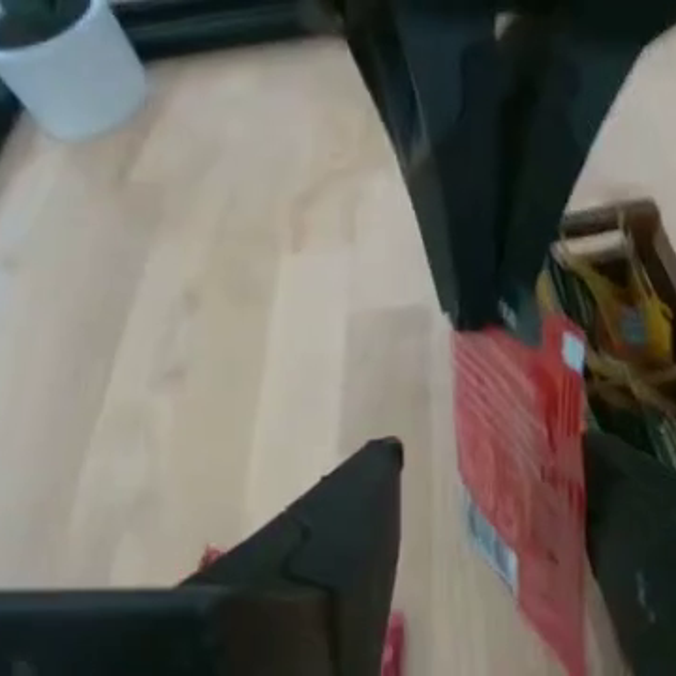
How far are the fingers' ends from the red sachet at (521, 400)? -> Approx. 1.1 centimetres
